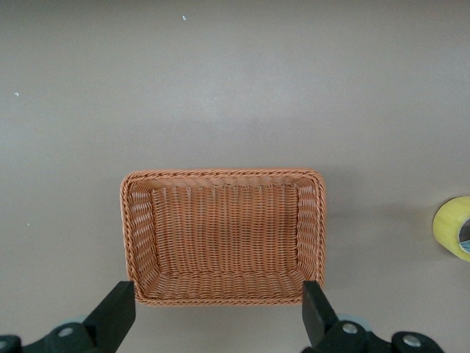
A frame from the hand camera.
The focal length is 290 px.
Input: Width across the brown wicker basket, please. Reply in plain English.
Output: Around 23.7 cm, I'd say.
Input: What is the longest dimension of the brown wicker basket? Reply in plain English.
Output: Roughly 34.3 cm at its longest.
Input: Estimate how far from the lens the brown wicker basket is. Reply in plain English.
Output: 46.9 cm.
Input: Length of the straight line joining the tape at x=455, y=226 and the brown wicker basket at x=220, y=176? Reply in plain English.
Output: Looks like 41.6 cm.
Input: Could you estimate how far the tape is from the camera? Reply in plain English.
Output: 49.0 cm from the camera.
